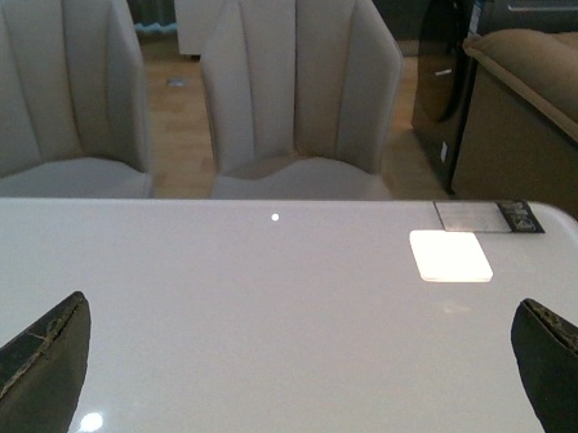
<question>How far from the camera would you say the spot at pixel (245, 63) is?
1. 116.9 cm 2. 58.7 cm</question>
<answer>1</answer>
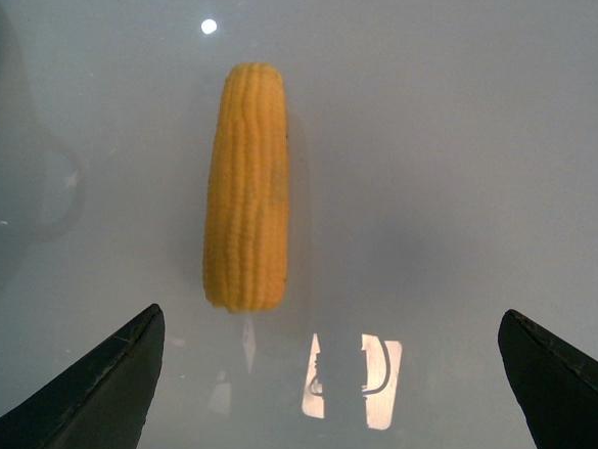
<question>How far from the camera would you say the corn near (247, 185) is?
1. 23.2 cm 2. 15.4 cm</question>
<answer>1</answer>
